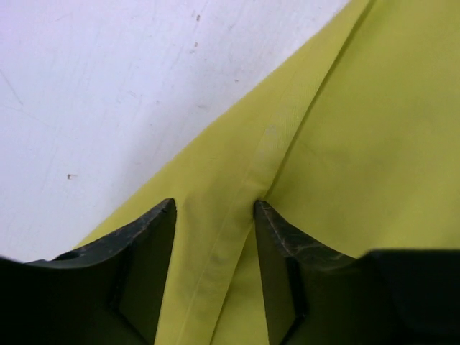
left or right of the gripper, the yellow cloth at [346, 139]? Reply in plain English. It's right for the yellow cloth at [346, 139].
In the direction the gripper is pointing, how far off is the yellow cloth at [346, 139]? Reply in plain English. Still 1.8 centimeters.
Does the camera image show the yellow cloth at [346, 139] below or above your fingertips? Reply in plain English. In the camera image, the yellow cloth at [346, 139] is above the fingertips.
